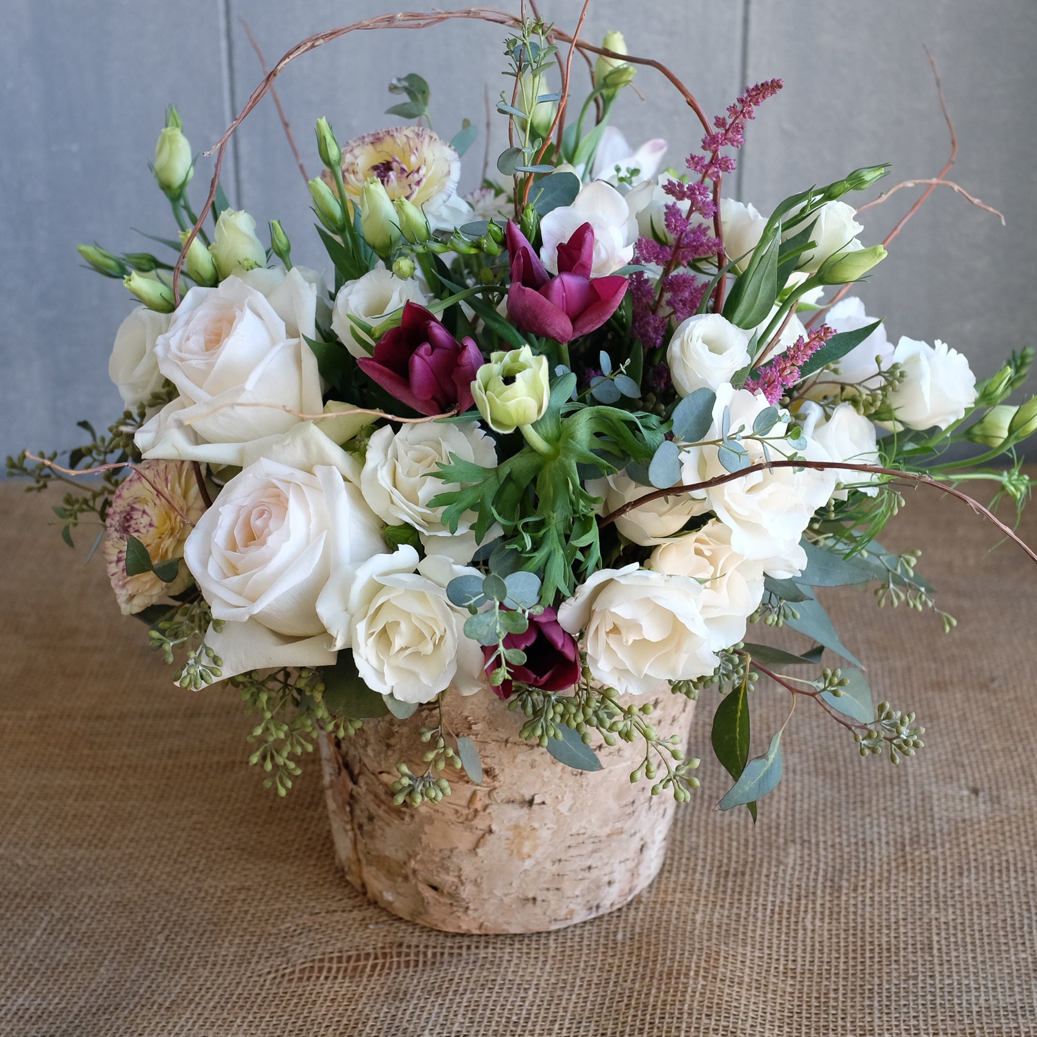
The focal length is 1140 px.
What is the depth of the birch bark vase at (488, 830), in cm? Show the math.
Endpoints: (326, 809), (676, 809)
Physical size: about 21.2 cm
Size in the image = 676 - 326 = 350 px
Depth = focal length * physical size / size in the image = 1140 * 21.2 / 350 = 69.1 cm
